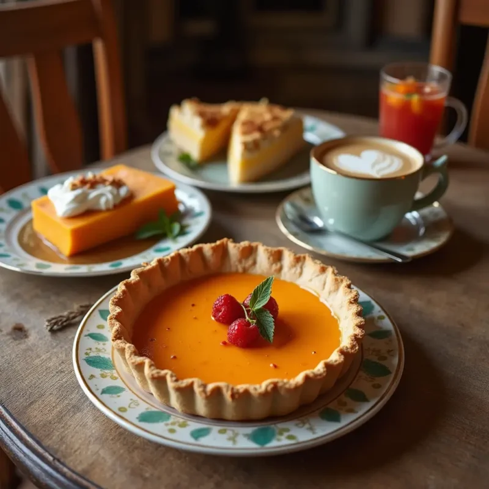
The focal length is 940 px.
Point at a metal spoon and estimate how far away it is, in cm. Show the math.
Position in the image: (320, 227)
Opposite edges: (283, 209), (409, 260)
Apparent size = √((409 - 283)² + (260 - 209)²) = 136 px
Actual size ≈ 12.0 cm
Distance from the camera = focal length · actual size / apparent size = 940 · 12.0 / 136 = 82.9 cm
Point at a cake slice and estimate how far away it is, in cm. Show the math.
Position in the image: (102, 219)
Opposite edges: (35, 229), (174, 186)
Apparent size = √((174 - 35)² + (229 - 186)²) = 145 px
Actual size ≈ 12.4 cm
Distance from the camera = focal length · actual size / apparent size = 940 · 12.4 / 145 = 80.4 cm
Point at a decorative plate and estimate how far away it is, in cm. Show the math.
Position in the image: (241, 434)
Opposite edges: (85, 393), (390, 395)
Apparent size = √((390 - 85)² + (395 - 393)²) = 305 px
Actual size ≈ 19.9 cm
Distance from the camera = focal length · actual size / apparent size = 940 · 19.9 / 305 = 61.3 cm
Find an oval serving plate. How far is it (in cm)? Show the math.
Position in the image: (219, 163)
Opposite edges: (160, 170), (343, 134)
Apparent size = √((343 - 160)² + (170 - 134)²) = 187 px
Actual size ≈ 18.8 cm
Distance from the camera = focal length · actual size / apparent size = 940 · 18.8 / 187 = 94.5 cm
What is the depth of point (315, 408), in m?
0.613
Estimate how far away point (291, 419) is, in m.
0.606
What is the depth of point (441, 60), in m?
1.065
